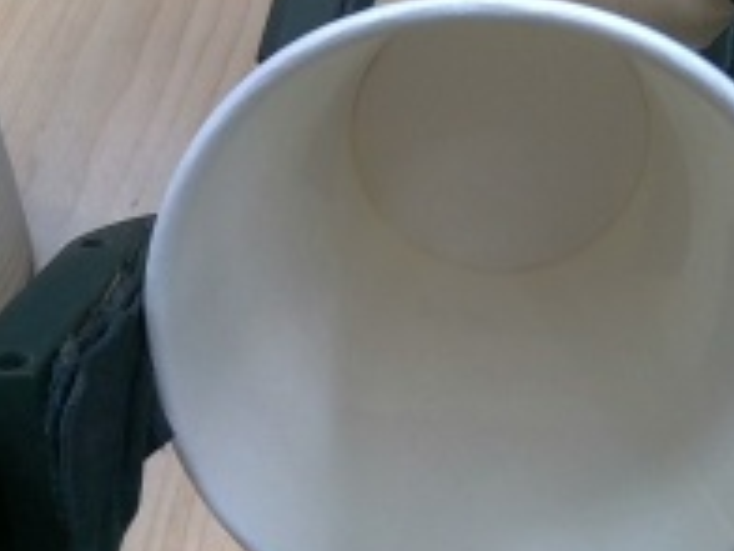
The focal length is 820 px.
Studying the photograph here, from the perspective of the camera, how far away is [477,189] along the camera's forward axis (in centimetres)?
12.6

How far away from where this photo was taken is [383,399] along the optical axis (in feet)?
0.367

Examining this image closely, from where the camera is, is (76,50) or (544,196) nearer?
(544,196)

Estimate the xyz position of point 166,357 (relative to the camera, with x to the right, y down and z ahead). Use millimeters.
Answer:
(-21, 9, 87)

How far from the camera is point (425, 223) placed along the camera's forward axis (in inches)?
5.26

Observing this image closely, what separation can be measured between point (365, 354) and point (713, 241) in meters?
0.048

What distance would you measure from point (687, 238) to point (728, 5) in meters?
0.308

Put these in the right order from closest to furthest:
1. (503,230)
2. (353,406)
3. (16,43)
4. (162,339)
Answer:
(162,339), (353,406), (503,230), (16,43)

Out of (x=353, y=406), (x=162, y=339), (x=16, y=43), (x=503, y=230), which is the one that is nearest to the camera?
(x=162, y=339)

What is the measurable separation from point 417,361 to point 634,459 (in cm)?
3.5

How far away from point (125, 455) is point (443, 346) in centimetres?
5.4

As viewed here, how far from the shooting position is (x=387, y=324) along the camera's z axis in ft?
0.405

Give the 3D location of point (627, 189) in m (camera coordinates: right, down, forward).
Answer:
(0.039, -0.013, 0.122)

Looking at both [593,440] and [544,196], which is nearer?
[593,440]

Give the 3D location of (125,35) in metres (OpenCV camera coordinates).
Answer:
(-0.085, -0.084, 0.283)

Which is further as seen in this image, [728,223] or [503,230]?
[503,230]

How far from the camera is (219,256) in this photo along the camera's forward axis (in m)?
0.093

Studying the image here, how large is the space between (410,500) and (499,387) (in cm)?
2.4

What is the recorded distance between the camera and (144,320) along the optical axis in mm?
86

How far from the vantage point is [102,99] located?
10.56 inches

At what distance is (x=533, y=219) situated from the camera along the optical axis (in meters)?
0.129

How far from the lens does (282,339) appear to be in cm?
10.4
